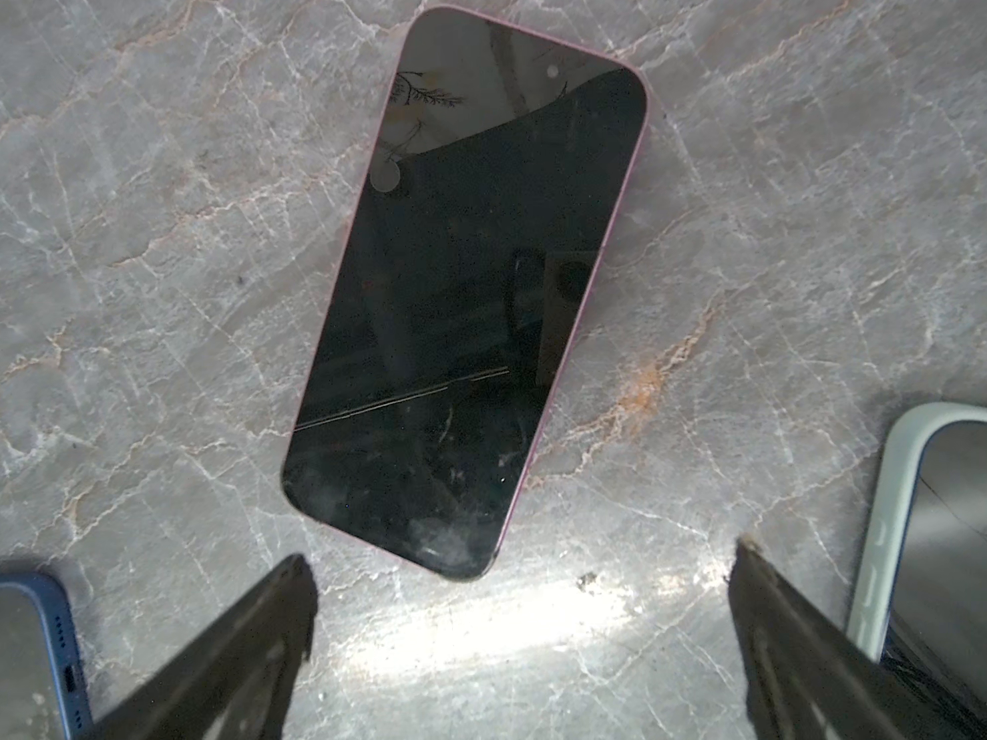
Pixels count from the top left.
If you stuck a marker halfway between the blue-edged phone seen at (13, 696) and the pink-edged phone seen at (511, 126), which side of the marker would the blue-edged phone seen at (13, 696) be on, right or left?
Left.
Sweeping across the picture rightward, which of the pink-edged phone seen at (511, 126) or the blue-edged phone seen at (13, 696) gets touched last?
The pink-edged phone.
